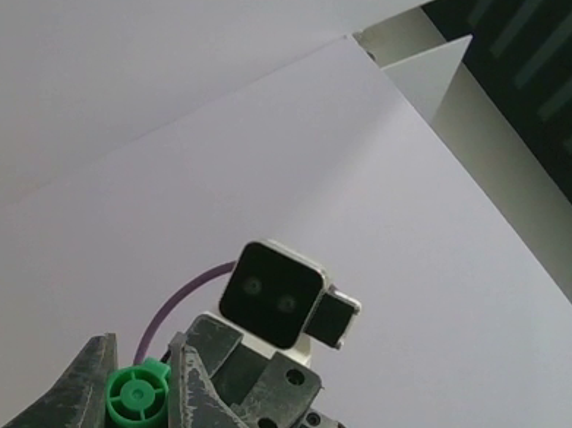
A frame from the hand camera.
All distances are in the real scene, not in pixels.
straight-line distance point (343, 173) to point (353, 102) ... 123 mm
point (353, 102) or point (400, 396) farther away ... Point (353, 102)
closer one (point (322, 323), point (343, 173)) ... Point (322, 323)
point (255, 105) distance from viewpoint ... 1008 mm
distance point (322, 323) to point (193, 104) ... 718 mm
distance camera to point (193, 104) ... 967 mm
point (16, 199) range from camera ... 909 mm
